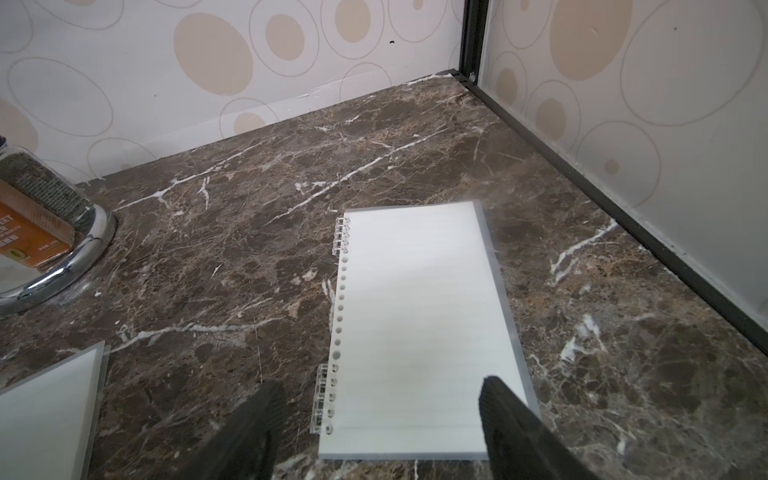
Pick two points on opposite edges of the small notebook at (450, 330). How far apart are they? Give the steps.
Physical size ≈ 15.1 cm
Edge pixels: (332, 330), (515, 330)
Apparent size = 515 - 332 = 183 px
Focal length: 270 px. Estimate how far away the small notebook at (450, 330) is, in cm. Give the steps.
Depth = focal length × physical size / apparent size = 270 × 15.1 / 183 = 22.3 cm
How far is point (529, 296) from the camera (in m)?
0.233
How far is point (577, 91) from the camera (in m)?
0.348
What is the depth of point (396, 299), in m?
0.242
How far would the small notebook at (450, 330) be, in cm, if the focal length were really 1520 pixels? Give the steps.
Depth = focal length × physical size / apparent size = 1520 × 15.1 / 183 = 125.4 cm
